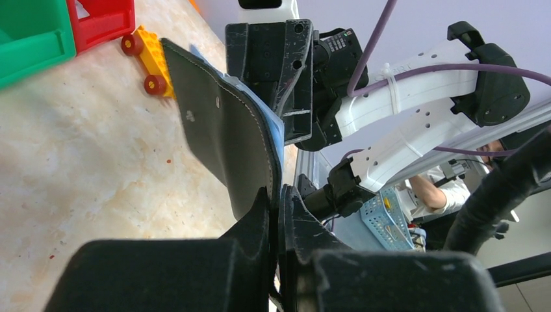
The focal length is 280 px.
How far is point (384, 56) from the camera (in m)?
0.706
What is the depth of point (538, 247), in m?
4.014
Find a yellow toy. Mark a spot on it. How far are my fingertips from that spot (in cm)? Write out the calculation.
Where the fingertips would meet: pixel (280, 192), depth ≈ 14.9 cm
Yellow toy: pixel (140, 45), depth ≈ 37.7 cm
Forward = object depth − fingertip depth = 37.7 − 14.9 = 22.8 cm
Right of the fingertips ≈ -18.9 cm
Down from the fingertips ≈ -17.0 cm
Distance = √(forward² + right² + down²) = √(22.8² + (-18.9)² + (-17.0)²) = 34.1 cm
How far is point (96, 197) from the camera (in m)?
0.259
